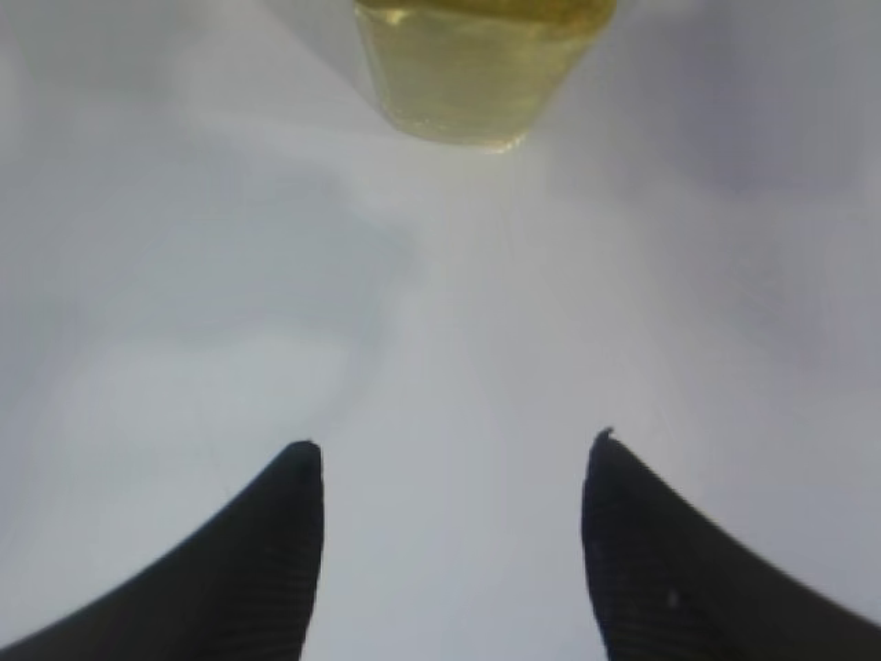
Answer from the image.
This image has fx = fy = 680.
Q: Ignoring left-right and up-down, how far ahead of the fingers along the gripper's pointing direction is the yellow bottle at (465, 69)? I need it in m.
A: Roughly 0.073 metres.
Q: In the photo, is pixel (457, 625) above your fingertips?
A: No.
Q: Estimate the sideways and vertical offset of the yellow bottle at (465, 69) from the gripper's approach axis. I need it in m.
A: 0.003 metres to the right / 0.068 metres up.
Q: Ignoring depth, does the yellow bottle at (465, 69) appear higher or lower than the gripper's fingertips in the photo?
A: Higher.
